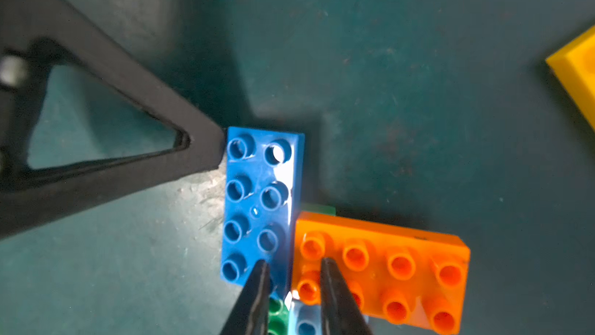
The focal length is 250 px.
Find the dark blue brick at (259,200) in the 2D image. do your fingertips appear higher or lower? lower
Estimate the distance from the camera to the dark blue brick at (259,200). 0.096m
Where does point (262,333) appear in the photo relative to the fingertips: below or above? below
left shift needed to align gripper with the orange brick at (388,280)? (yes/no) no
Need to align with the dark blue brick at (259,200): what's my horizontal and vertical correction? left: 0.010m; up: 0.025m
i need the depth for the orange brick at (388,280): 0.091m
